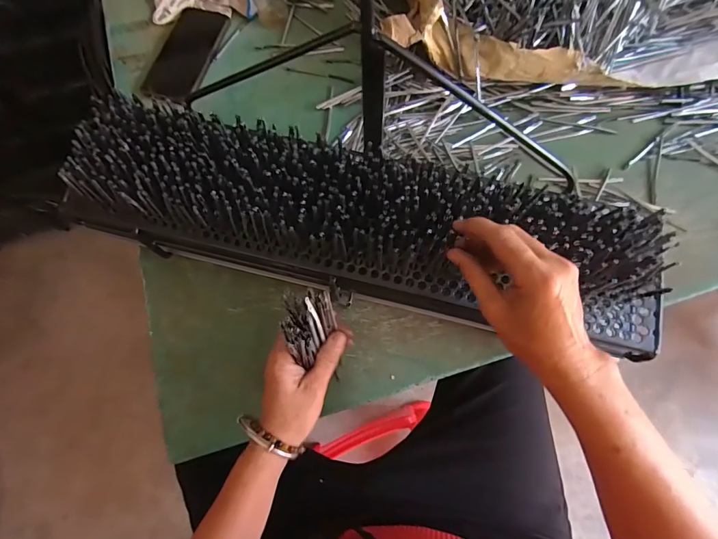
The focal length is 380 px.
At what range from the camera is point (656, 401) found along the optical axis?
1.02 meters

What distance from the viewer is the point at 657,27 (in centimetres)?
51.5

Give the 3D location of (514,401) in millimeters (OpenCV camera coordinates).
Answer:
(197, 167, 485)

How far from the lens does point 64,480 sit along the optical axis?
959mm

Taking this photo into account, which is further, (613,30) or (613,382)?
(613,30)

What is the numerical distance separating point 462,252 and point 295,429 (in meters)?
0.21

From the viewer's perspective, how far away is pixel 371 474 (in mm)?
469

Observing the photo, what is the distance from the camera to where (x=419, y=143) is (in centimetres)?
50.7

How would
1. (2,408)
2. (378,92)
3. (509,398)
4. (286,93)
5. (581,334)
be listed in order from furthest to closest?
(2,408), (286,93), (509,398), (378,92), (581,334)

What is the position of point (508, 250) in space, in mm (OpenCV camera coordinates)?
(102, -13, 261)

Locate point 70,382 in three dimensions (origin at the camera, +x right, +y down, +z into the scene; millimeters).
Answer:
(-759, 298, 1008)

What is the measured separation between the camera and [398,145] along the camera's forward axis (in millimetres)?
509

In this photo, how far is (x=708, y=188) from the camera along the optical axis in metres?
0.49

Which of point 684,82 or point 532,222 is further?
point 684,82

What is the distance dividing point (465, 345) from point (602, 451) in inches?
7.02

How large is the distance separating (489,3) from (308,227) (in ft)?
1.20

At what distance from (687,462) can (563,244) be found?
3.489 ft

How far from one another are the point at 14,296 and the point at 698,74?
159.8cm

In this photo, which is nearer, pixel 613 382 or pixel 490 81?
pixel 613 382

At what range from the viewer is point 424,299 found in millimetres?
372

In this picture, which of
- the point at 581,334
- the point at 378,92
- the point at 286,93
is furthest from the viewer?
the point at 286,93

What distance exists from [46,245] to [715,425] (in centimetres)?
189.9

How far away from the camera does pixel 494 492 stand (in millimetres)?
456
